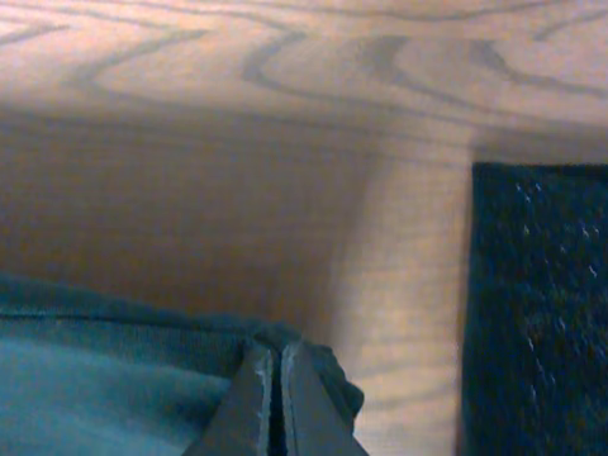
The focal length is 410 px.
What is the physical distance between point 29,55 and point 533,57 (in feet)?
1.252

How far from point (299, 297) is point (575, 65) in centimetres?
26.0

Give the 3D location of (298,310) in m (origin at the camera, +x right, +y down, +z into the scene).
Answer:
(-0.005, 0.061, 0.302)

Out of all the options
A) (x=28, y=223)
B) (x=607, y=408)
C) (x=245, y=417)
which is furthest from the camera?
(x=28, y=223)

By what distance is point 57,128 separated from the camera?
1.000 ft

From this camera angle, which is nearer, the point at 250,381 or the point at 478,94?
the point at 250,381

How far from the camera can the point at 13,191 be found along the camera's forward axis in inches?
11.95

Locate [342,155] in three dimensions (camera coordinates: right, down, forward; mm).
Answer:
(28, -54, 304)

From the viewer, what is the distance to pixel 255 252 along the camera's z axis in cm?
30.3

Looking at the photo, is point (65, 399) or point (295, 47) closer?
point (65, 399)

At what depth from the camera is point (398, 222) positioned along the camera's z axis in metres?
0.303

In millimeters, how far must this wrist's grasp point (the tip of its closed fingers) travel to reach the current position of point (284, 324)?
210

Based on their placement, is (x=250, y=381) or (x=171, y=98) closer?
(x=250, y=381)

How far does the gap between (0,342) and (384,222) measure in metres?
0.269

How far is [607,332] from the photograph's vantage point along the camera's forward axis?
0.789 ft

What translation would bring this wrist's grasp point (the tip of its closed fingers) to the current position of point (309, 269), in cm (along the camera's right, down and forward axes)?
(1.0, -0.4, 20.8)

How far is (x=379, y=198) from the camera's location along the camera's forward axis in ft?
0.996

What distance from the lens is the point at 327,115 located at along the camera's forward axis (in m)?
0.305

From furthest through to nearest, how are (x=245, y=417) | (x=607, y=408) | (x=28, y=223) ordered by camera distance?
(x=28, y=223) > (x=607, y=408) > (x=245, y=417)

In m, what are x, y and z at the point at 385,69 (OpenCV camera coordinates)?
(0.060, -0.117, 0.306)

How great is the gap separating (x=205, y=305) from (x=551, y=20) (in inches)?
12.87

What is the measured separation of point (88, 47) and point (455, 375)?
36.9cm

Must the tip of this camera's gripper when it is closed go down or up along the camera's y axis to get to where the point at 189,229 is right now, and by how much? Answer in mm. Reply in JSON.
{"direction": "up", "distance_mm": 33}

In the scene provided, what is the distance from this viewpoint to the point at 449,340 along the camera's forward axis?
0.301 m

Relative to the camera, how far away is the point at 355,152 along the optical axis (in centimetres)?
30.5

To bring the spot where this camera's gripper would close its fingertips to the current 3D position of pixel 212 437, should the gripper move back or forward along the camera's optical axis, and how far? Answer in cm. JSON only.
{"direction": "back", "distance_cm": 3.8}

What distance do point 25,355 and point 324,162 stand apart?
0.783 ft
